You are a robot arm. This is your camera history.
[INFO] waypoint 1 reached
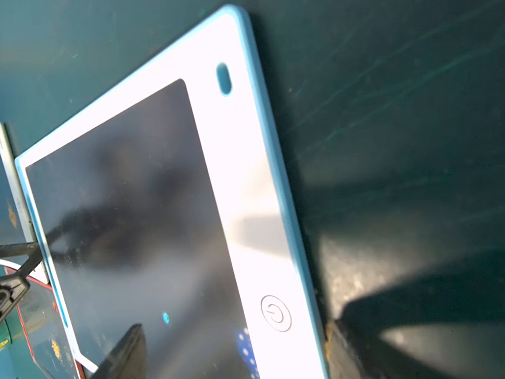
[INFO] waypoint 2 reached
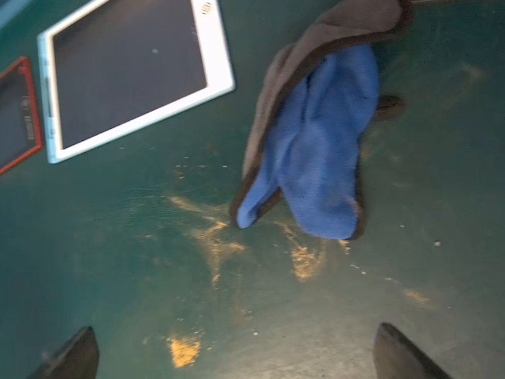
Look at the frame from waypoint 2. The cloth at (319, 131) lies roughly 7 inches from the fingertips.
